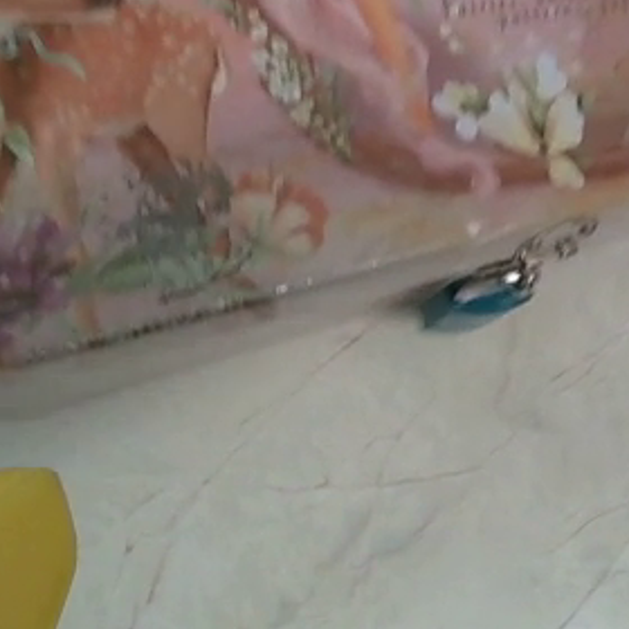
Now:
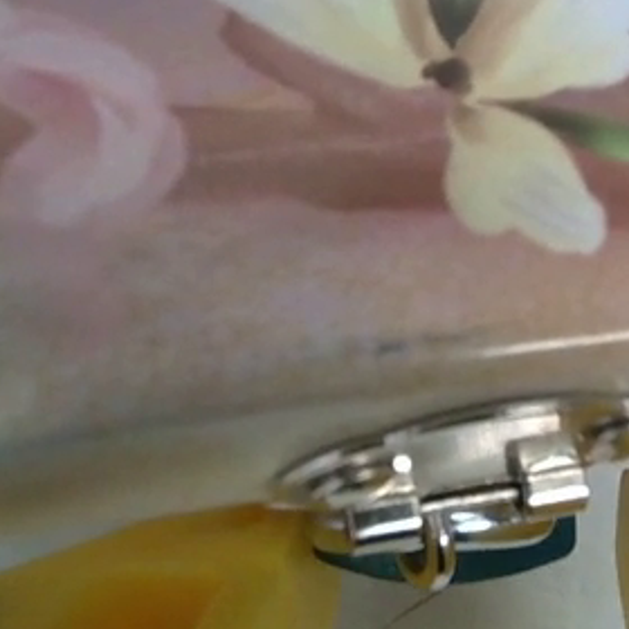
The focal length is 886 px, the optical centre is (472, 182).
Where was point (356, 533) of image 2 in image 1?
moved
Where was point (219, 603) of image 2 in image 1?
on the gripper
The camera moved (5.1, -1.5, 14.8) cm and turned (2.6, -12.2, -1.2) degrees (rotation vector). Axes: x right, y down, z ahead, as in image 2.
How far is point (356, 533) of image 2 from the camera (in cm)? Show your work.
Same point in image 1: it moved, so can't triangulate
Depth by eye ≈ 6.8 cm
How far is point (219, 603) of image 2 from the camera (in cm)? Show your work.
Same point in image 1: it moves with the camera, so can't triangulate
Depth by eye ≈ 6.5 cm
